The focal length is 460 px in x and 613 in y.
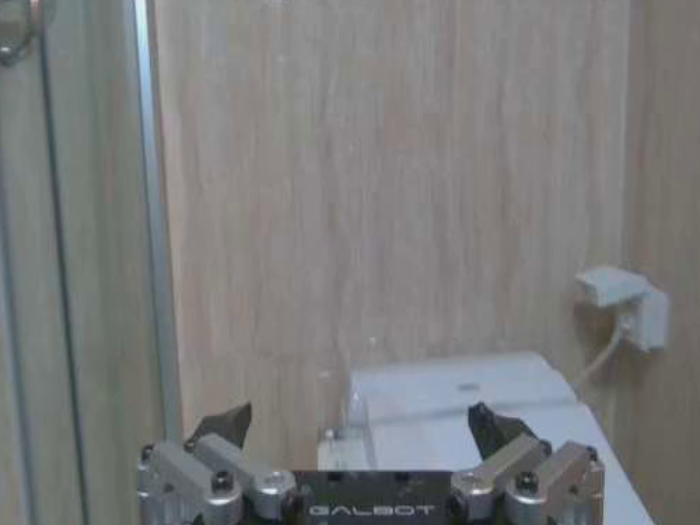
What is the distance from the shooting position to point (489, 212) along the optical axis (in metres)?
1.071

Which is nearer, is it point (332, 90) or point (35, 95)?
point (35, 95)

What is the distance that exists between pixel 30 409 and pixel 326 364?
23.44 inches

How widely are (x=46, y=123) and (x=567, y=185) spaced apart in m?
1.041

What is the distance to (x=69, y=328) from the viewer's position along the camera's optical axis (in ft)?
2.164

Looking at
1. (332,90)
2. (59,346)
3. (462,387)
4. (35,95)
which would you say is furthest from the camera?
(332,90)

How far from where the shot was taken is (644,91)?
1.038m

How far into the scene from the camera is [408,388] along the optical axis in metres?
0.859

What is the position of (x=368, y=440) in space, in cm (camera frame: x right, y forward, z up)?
(3.2, 77.6, -22.9)

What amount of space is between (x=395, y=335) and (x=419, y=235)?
18.4 cm

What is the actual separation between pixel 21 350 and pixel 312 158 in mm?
617

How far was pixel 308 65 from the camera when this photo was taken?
1017 millimetres

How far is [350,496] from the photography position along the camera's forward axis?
14.6 cm

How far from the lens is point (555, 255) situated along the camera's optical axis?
109.7 centimetres

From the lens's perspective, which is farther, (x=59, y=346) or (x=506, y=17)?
(x=506, y=17)

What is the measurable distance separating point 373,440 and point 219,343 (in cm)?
45.6

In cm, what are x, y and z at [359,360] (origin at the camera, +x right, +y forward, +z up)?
(2.1, 107.2, -17.4)

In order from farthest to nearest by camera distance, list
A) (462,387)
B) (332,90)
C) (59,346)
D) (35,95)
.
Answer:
(332,90)
(462,387)
(59,346)
(35,95)

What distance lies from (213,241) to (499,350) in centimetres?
70.4

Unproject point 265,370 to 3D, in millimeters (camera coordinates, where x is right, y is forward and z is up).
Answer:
(-198, 1056, -189)

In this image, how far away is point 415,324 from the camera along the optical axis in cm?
107.7

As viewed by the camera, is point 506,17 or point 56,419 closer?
point 56,419

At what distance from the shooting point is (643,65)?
1038mm
